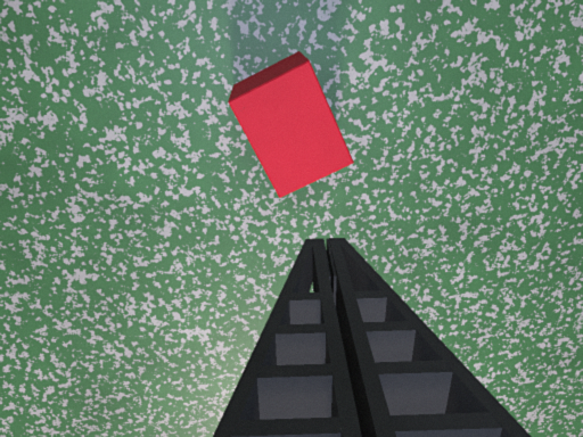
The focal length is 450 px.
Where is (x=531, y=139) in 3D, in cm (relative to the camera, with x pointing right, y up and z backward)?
(15.0, 4.9, -28.0)

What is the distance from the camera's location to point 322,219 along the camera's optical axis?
29.3cm

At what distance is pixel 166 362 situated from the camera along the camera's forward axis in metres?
0.334

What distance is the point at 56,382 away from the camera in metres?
0.334

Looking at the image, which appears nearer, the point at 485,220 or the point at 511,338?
the point at 485,220

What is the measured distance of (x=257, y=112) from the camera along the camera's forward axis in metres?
0.207

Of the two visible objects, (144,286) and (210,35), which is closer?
(210,35)

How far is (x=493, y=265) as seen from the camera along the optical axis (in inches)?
12.51

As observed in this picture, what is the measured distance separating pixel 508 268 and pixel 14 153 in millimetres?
330

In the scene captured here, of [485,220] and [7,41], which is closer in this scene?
[7,41]

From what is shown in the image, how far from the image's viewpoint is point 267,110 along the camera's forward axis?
207 mm

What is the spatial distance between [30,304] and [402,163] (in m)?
0.265

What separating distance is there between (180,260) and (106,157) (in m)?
0.080

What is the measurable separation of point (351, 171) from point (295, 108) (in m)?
0.084

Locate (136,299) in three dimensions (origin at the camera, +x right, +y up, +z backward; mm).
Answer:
(-107, -56, -309)

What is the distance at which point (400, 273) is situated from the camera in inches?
12.41

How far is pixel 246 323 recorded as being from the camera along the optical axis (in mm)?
324

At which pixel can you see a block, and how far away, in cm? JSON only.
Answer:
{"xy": [289, 124], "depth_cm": 21.1}
